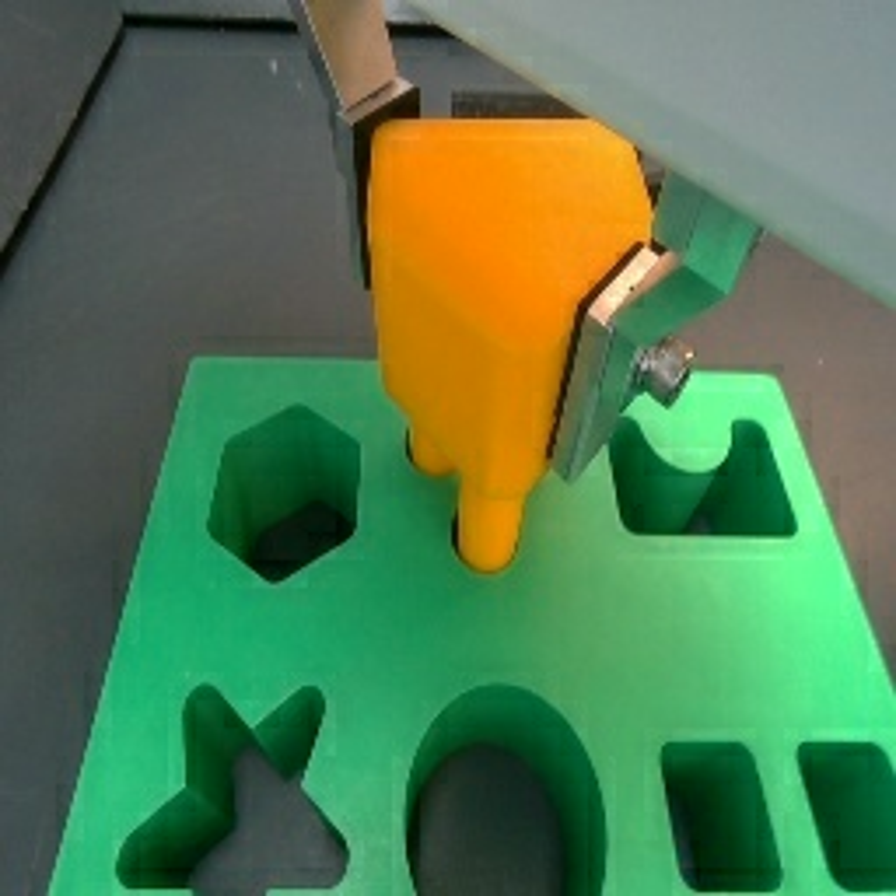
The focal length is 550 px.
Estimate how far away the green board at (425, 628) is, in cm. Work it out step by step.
Physical size ~ 22.5 cm
Edges: (120, 628), (866, 628)
Size in the image = 866 - 120 = 746 px
Distance from the camera = focal length * physical size / size in the image = 550 * 22.5 / 746 = 16.6 cm
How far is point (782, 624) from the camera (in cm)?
16.7
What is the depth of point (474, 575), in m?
0.170
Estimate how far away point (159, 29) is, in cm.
41.5
